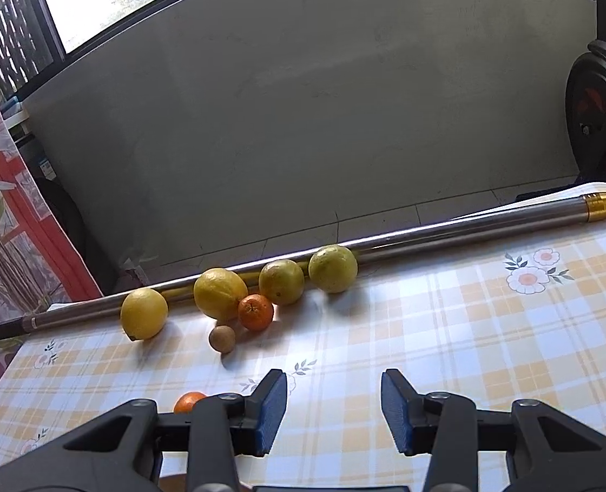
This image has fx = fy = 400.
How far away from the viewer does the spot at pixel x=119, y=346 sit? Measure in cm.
That's 45.3 centimetres.
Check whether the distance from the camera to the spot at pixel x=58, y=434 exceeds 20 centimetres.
Yep
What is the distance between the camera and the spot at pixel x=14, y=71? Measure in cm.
I'd estimate 147.5 centimetres.
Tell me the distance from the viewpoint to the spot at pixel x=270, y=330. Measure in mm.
The depth is 387 millimetres.
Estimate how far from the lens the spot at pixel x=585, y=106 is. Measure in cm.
I'd estimate 91.1 centimetres.
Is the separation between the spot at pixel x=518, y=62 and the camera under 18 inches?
Nope
